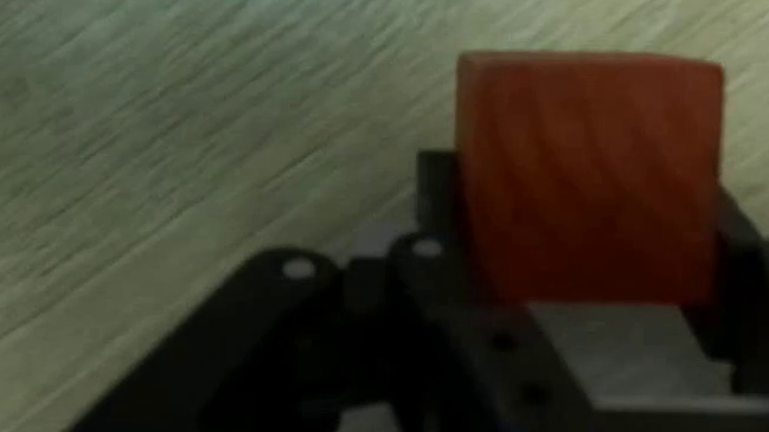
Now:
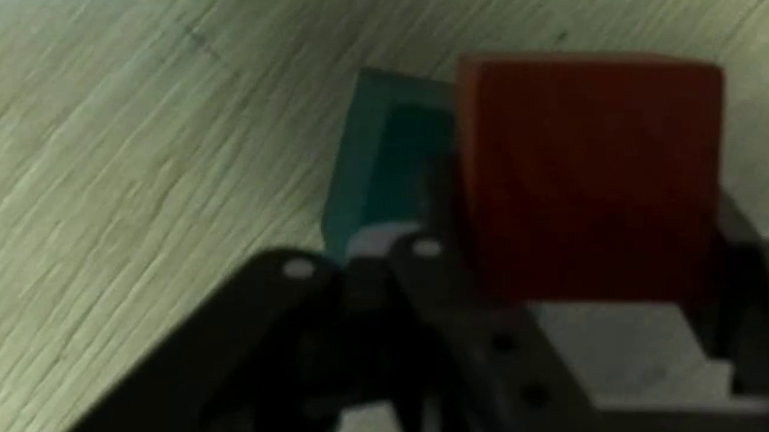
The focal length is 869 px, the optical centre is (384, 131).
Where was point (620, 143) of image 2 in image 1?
moved
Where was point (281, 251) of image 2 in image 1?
on the gripper
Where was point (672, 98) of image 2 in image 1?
moved
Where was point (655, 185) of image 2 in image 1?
moved
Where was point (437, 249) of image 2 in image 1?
on the gripper
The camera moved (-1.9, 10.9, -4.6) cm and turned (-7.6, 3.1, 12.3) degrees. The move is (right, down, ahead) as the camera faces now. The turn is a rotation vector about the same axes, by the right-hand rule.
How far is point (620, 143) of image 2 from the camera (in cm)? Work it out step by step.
Match in image 1: it moved, so can't triangulate
Estimated depth: about 13.8 cm
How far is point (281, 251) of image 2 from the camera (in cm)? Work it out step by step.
Match in image 1: it moves with the camera, so can't triangulate
Estimated depth: about 12.6 cm
